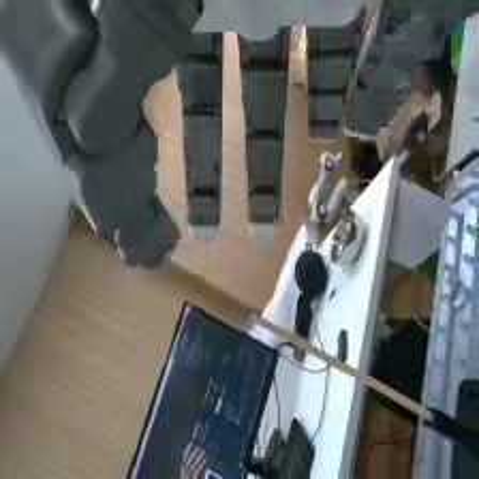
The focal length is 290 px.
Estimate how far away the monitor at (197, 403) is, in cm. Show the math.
Real span: about 32.3 cm
Edge pixels: (156, 390), (257, 424)
Span in the image = sqrt((257 - 156)^2 + (424 - 390)^2) = 107 px
Distance from the camera = focal length * real span / span in the image = 290 * 32.3 / 107 = 87.5 cm
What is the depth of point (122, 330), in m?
2.582
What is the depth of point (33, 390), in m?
2.412
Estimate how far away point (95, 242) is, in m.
2.736
